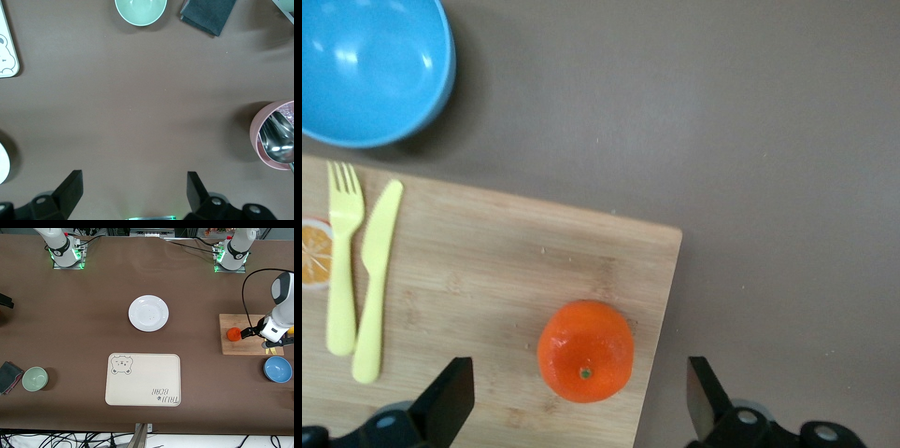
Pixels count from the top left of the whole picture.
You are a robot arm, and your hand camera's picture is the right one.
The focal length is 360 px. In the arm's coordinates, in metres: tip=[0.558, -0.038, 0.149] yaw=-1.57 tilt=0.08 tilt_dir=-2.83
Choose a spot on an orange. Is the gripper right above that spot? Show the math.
Orange: pixel (585, 350)
Spot straight below the gripper: (587, 274)
Error right in the image ~ -0.001 m
Error up in the image ~ -0.040 m
Image right, in the arm's axes = (cos(yaw), sin(yaw)) = (cos(-1.57), sin(-1.57)) = (0.001, -1.000)
Image up, in the arm's axes = (-sin(yaw), cos(yaw)) = (1.000, 0.001)
Move = error right * image right + error up * image up = -0.001 * (0.001, -1.000) + (-0.040) * (1.000, 0.001) = (-0.040, 0.001) m
Goal = tip + move = (0.558, -0.038) + (-0.040, 0.001) = (0.518, -0.037) m
Length of the move = sqrt((-0.040)**2 + 0.001**2) = 0.040 m
Lined up (within 0.02 m)? 0.040 >= 0.02, so no
